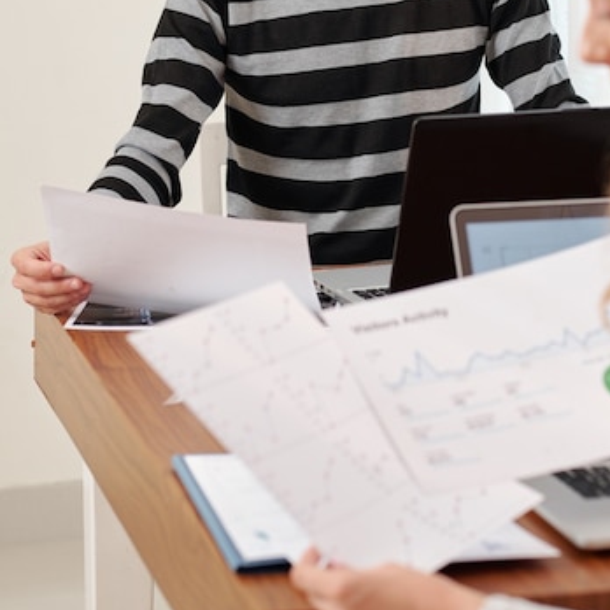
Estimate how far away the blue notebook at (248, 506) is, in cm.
148.6
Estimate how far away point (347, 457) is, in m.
1.38
